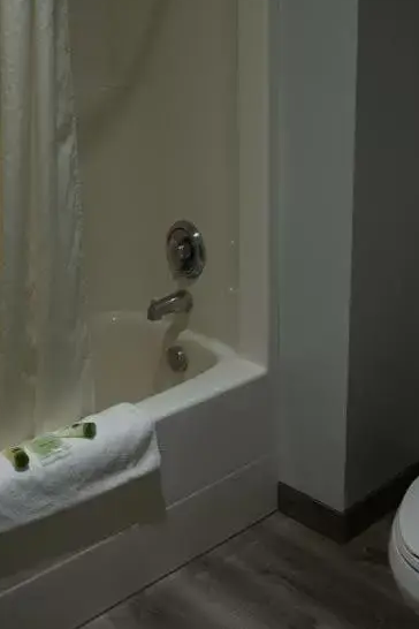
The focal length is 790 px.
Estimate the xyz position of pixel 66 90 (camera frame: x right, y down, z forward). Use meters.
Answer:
(-0.28, -0.44, 1.51)

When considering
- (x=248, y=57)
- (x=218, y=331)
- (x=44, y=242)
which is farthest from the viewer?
(x=218, y=331)

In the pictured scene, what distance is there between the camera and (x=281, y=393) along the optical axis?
7.12ft

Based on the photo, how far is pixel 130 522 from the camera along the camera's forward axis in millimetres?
1905

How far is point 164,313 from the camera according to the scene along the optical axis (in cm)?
233

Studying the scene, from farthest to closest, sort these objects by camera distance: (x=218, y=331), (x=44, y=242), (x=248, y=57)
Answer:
1. (x=218, y=331)
2. (x=248, y=57)
3. (x=44, y=242)

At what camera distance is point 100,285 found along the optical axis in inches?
101

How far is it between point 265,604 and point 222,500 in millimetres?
275

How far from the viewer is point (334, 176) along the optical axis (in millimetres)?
1840

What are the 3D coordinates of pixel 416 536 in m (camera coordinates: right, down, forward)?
(0.40, 0.42, 1.54)

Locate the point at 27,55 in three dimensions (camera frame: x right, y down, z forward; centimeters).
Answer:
(-34, -47, 142)

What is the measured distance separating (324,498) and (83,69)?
4.70 feet

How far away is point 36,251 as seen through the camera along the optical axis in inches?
61.9

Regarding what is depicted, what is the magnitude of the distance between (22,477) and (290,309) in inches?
31.5

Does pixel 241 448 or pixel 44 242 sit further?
pixel 241 448

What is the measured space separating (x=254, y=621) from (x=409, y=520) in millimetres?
528

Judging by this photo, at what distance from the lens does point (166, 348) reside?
7.89 feet

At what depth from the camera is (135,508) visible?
1.90 metres

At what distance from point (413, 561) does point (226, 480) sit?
68cm

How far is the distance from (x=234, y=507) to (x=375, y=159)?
986 millimetres

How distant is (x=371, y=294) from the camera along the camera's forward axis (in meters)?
1.96

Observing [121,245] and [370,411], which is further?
[121,245]

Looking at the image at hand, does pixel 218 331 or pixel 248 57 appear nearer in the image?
pixel 248 57
